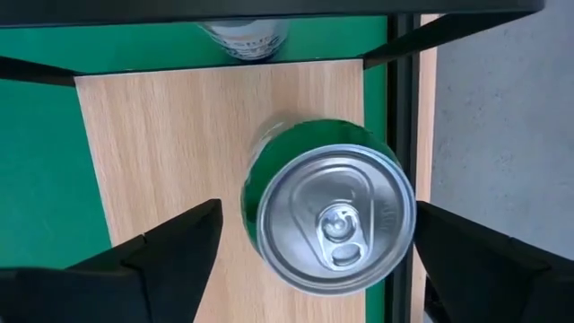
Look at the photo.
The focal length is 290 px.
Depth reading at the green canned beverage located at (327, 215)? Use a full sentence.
The green canned beverage located at (327, 215) appears at a camera distance of 8.7 centimeters.

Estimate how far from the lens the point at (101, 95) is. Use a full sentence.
As far as I can tell, the point at (101, 95) is 19.3 centimeters from the camera.

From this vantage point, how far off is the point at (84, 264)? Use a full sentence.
From the viewpoint of this photo, the point at (84, 264) is 6.0 centimeters away.

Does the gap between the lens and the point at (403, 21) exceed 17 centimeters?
yes

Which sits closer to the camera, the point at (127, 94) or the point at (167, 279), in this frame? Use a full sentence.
Comparing the point at (127, 94) and the point at (167, 279), the smaller distance from the camera belongs to the point at (167, 279).

